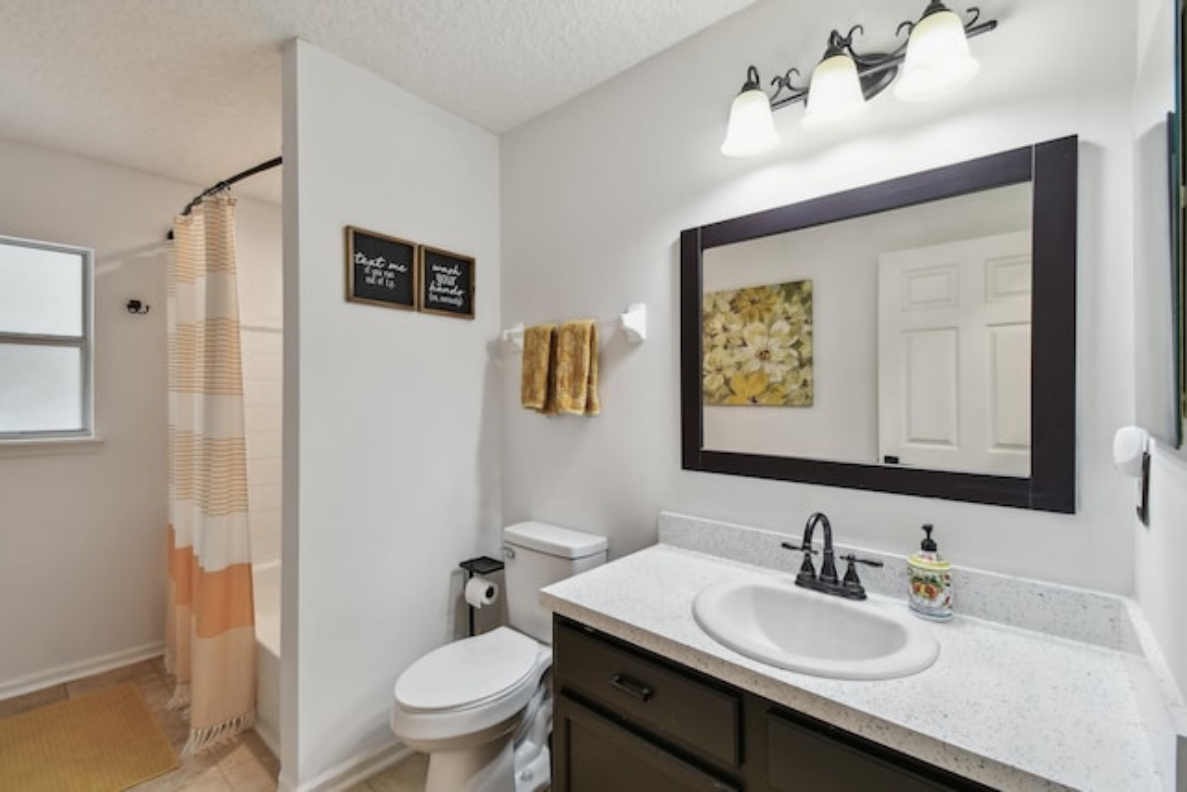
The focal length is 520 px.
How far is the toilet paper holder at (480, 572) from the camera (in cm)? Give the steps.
Edges: (466, 559), (475, 635)
True size ≈ 31.6 cm
Apparent size = √((475 - 466)² + (635 - 559)²) = 77 px
Depth = focal length × true size / apparent size = 520 × 31.6 / 77 = 213.4 cm
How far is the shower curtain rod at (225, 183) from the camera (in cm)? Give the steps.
Edges: (181, 210), (282, 156)
True size ≈ 44.2 cm
Apparent size = √((282 - 181)² + (210 - 156)²) = 115 px
Depth = focal length × true size / apparent size = 520 × 44.2 / 115 = 199.9 cm
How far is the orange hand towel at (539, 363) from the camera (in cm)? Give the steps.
Edges: (540, 324), (535, 411)
True size ≈ 33.7 cm
Apparent size = √((540 - 535)² + (411 - 324)²) = 87 px
Depth = focal length × true size / apparent size = 520 × 33.7 / 87 = 201.4 cm
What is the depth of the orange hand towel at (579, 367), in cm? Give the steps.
Edges: (576, 320), (576, 415)
True size ≈ 35.0 cm
Apparent size = 415 - 320 = 95 px
Depth = focal length × true size / apparent size = 520 × 35.0 / 95 = 191.6 cm
